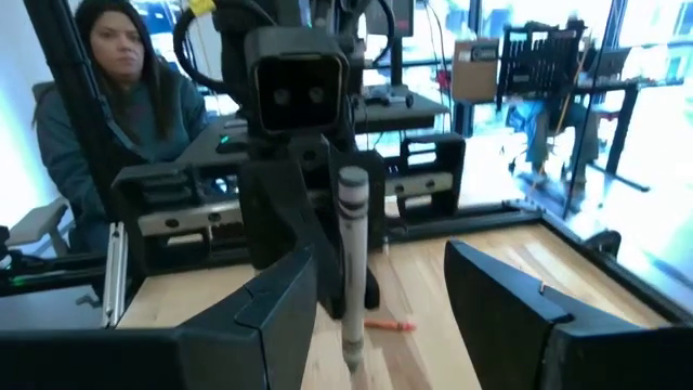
Q1. Sorting by position in the frame with the lowest in the image listed first, which of the grey crayon located at column 352, row 249 or the orange crayon located at column 387, row 323 comes first?
A1. the orange crayon

Q2. If the rule is 'grab the grey crayon located at column 352, row 249 unless it is farther from the camera than the orange crayon located at column 387, row 323', should the grey crayon located at column 352, row 249 be grabbed?
A2. yes

Q3. For a time-of-flight sensor at the lens, would the grey crayon located at column 352, row 249 or the orange crayon located at column 387, row 323 return its echo earlier? Answer the grey crayon located at column 352, row 249 or the orange crayon located at column 387, row 323.
A3. the grey crayon

Q4. Scrolling through this picture from its upper end, which of the orange crayon located at column 387, row 323 or the grey crayon located at column 352, row 249 do you come across first?
A4. the grey crayon

